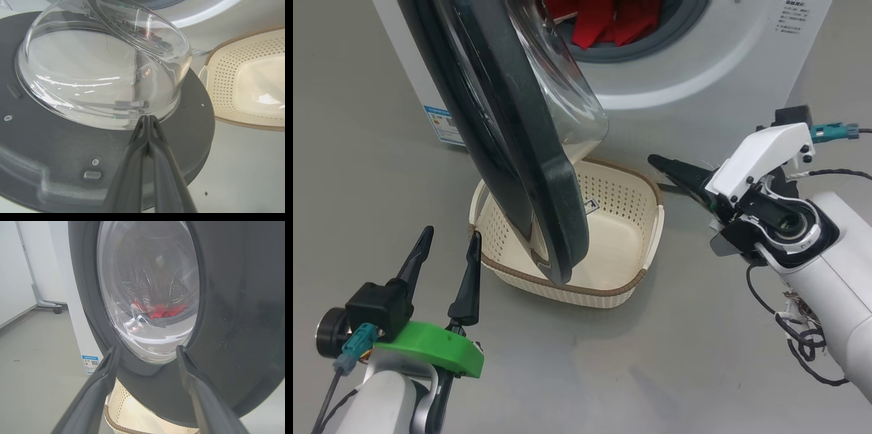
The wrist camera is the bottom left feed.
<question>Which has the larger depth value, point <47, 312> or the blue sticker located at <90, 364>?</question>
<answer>Point <47, 312></answer>
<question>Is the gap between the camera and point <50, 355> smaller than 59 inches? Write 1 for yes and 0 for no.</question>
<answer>1</answer>
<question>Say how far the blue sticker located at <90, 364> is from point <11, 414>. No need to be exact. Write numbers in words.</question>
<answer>Twelve inches</answer>
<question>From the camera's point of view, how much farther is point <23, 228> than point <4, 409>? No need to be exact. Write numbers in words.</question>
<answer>Eight inches</answer>
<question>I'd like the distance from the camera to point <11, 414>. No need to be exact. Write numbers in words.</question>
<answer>Nineteen inches</answer>
